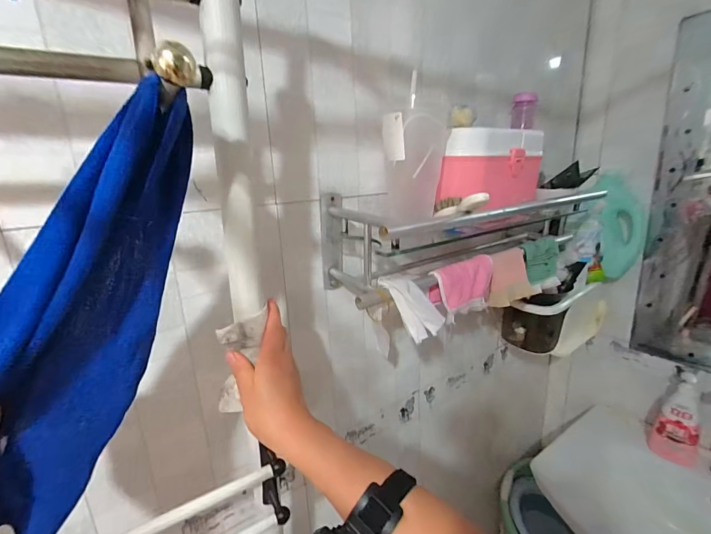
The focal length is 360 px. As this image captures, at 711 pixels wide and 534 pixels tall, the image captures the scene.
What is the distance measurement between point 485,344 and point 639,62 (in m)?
0.765

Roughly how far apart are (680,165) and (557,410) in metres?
0.772

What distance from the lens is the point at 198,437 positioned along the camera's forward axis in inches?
20.70

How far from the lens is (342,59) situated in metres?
0.540

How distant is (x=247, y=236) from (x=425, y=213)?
0.312 m

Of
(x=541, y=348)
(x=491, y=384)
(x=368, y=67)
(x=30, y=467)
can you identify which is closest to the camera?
(x=30, y=467)

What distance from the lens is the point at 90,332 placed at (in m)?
0.274

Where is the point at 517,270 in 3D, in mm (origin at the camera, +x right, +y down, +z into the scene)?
(304, 6, 666)

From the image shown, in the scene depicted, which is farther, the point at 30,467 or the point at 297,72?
the point at 297,72

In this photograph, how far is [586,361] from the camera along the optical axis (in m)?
1.041

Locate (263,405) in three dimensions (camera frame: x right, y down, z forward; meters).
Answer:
(-0.090, 0.135, 0.347)

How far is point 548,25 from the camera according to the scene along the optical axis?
0.737 m

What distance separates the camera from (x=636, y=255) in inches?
35.58

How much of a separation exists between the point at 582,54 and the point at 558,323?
2.328ft

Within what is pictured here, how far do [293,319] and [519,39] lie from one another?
731mm

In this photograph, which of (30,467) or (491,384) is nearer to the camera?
(30,467)

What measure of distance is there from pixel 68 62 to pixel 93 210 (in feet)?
0.394

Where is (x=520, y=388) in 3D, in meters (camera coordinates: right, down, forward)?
(0.507, 0.373, 1.093)

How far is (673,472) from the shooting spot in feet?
2.851

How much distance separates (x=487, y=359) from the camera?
973mm

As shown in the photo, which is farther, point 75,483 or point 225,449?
point 225,449

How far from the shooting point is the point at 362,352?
2.239ft

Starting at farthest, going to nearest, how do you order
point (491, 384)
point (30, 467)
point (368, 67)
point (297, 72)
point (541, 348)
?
point (491, 384) > point (541, 348) > point (368, 67) > point (297, 72) > point (30, 467)
